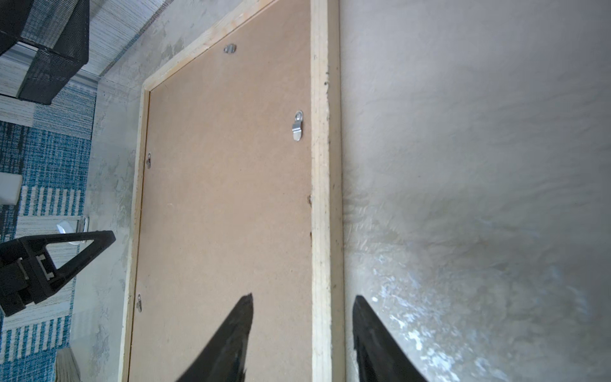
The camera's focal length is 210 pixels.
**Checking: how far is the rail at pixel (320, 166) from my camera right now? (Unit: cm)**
Approximately 16.3 centimetres

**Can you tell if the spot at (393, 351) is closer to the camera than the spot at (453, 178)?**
Yes

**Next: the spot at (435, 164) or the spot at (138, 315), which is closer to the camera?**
The spot at (435, 164)

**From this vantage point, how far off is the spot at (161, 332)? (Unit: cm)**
Approximately 28.0 centimetres

